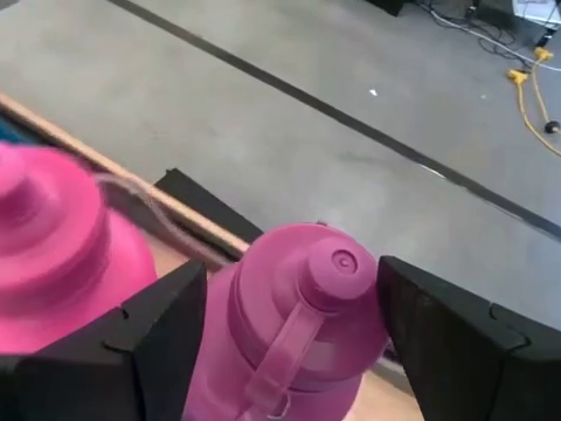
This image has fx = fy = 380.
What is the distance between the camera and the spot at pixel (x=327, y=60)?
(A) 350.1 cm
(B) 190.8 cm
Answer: (B) 190.8 cm
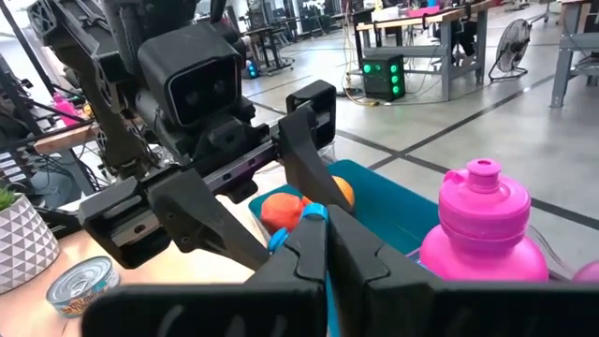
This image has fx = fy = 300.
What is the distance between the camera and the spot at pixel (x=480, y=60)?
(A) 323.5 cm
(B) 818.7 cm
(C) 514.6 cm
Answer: (A) 323.5 cm
